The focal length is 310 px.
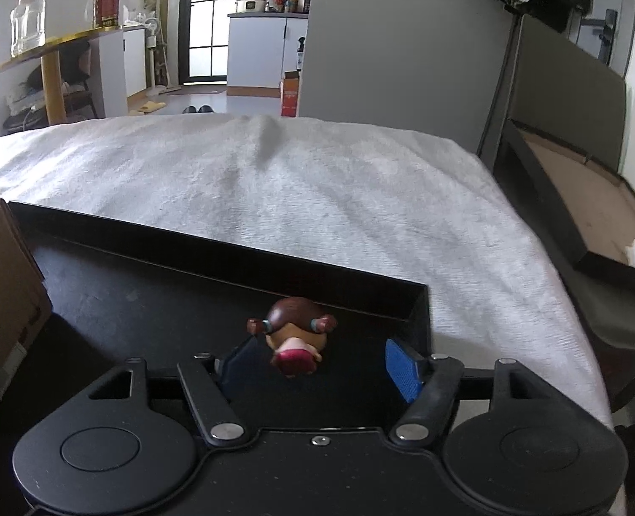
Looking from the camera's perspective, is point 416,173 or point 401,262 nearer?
point 401,262

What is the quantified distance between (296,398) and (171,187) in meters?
0.25

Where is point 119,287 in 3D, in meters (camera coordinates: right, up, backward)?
(-0.130, -0.019, -0.176)

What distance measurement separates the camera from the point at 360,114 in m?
1.24

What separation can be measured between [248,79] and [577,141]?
7.592 ft

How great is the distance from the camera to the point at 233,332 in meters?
0.17

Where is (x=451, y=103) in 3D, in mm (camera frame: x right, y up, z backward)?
(577, 669, -1150)

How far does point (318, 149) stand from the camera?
38.5 centimetres

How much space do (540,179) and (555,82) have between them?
11.03 inches

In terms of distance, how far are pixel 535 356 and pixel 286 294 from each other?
0.17 metres

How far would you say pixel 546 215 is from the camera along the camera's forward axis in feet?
1.09

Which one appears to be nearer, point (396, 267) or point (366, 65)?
point (396, 267)

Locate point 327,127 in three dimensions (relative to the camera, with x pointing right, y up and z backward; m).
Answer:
(0.015, 0.198, -0.449)

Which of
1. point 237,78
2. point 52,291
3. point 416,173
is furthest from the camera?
point 237,78

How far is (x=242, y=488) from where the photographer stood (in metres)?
0.04

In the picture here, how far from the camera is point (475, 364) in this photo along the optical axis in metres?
0.16

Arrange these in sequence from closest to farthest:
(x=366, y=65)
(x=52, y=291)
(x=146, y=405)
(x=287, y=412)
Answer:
(x=146, y=405)
(x=287, y=412)
(x=52, y=291)
(x=366, y=65)

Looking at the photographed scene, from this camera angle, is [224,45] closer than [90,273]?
No

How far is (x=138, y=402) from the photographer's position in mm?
60

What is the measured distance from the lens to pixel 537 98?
0.42 m

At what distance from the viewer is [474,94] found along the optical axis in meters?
1.10

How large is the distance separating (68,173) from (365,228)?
0.39 metres

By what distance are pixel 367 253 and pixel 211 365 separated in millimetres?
167
